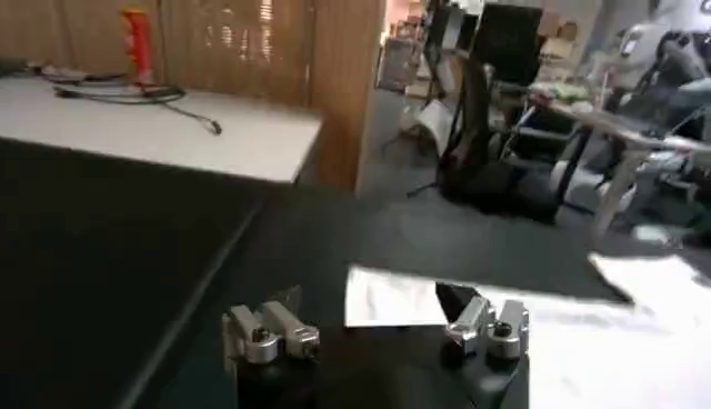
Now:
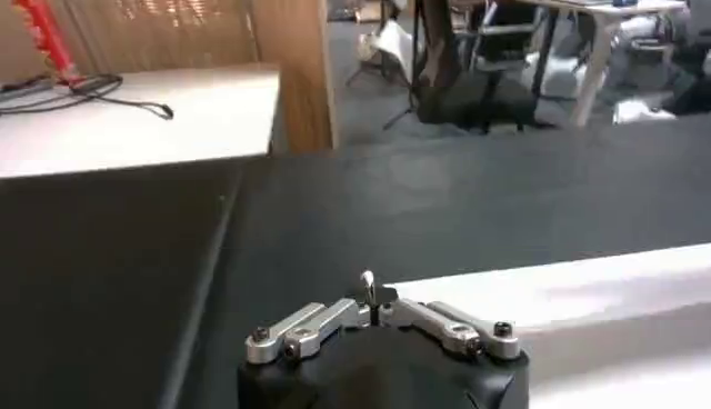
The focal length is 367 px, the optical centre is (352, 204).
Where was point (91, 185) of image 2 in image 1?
[135, 171]
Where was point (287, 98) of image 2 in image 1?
[322, 144]
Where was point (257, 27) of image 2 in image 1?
[313, 78]
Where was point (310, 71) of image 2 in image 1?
[350, 125]
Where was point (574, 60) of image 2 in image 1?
[601, 176]
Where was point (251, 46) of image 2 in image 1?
[304, 93]
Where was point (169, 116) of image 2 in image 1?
[216, 132]
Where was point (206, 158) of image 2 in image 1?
[239, 174]
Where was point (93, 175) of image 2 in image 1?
[139, 163]
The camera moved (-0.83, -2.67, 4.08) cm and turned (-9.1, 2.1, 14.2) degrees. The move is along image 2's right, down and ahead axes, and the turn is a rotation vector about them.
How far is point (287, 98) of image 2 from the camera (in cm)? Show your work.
Same point in image 1: (322, 144)
Lens distortion: small
Corrected for the turn = (322, 144) rotated by (9.1, -2.1, -14.2) degrees = (285, 94)
Disparity in y = 94 - 98 = -4 px, too small to triangulate
Depth: about 113.7 cm
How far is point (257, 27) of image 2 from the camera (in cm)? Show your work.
Same point in image 1: (313, 78)
Lens distortion: small
Corrected for the turn = (313, 78) rotated by (9.1, -2.1, -14.2) degrees = (257, 25)
Disparity in y = 25 - 27 = -2 px, too small to triangulate
Depth: about 112.0 cm
